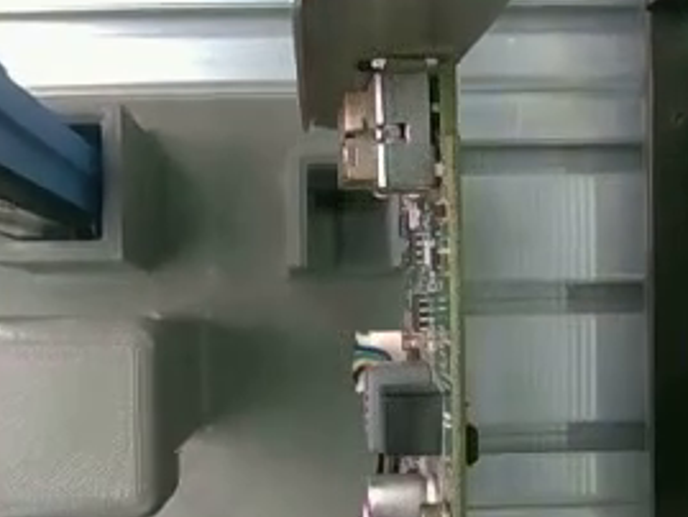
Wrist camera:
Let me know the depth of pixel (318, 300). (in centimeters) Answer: About 28.1 centimeters
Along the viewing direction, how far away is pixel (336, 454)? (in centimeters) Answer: About 27.8 centimeters
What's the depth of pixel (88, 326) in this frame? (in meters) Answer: About 0.141 meters
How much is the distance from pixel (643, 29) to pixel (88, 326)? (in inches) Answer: About 7.7 inches
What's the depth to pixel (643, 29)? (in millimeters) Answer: About 281 millimeters
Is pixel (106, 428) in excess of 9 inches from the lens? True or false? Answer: False
